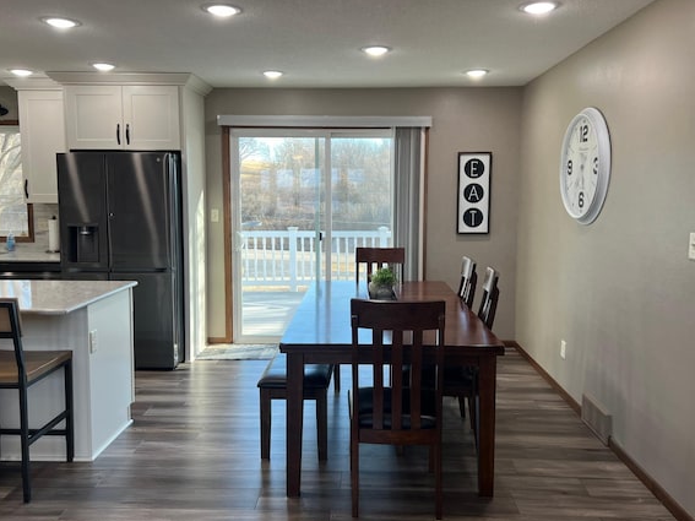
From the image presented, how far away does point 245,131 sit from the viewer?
527 cm

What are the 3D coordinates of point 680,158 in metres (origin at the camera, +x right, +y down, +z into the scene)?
(1.48, -0.45, 2.54)

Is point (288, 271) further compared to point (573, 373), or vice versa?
point (288, 271)

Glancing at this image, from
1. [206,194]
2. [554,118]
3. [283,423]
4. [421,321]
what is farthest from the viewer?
[206,194]

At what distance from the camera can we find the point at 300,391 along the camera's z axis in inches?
106

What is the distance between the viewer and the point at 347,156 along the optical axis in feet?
17.4

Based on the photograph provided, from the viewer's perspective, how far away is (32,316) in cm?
303

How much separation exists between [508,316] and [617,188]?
2366 millimetres

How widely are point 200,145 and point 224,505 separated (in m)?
3.36

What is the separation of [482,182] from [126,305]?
322 cm

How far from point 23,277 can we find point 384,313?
3622mm

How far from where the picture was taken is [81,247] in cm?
466

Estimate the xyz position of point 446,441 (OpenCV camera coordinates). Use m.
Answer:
(0.58, 1.05, 3.36)

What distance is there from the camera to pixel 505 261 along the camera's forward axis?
5.31 metres

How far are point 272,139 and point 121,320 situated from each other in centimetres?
243

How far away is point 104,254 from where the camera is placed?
466 centimetres

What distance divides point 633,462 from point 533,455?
49cm

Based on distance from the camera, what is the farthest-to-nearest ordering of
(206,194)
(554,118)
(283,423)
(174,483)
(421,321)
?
1. (206,194)
2. (554,118)
3. (283,423)
4. (174,483)
5. (421,321)

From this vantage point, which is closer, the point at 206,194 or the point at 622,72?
the point at 622,72

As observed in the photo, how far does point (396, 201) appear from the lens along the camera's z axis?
5275 mm

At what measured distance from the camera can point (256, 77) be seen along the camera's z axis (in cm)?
469

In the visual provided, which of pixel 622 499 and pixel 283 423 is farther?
pixel 283 423

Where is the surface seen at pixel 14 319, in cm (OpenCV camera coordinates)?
(-147, 26, 257)
